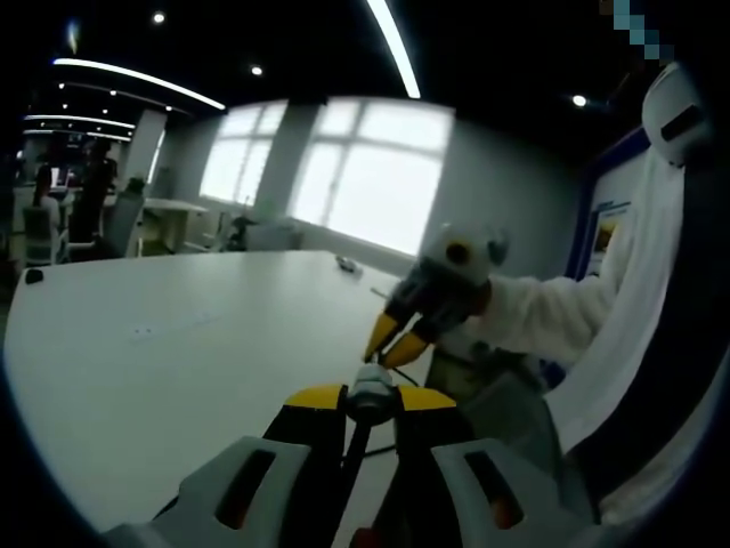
Q1. Quick check: how far is the gland located at <371, 389> from the spot at <470, 200>?
A1. I'd say 2.35 metres.

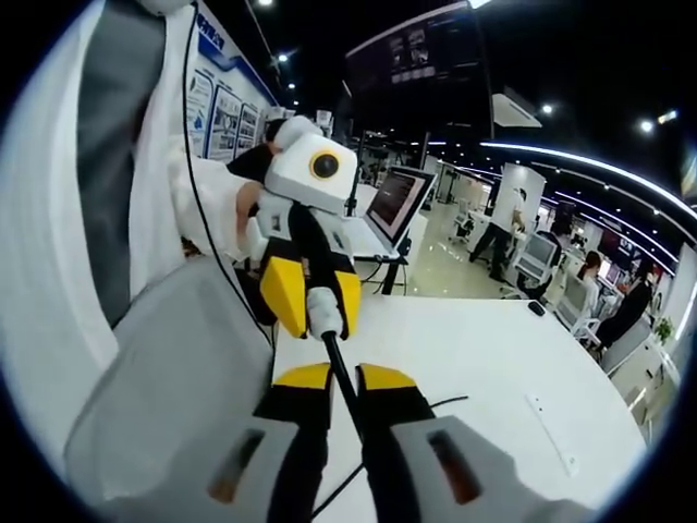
Q2. Quick check: how far is the spot at <508, 247> from the spot at <416, 167>?
A2. I'd say 3.27 metres.

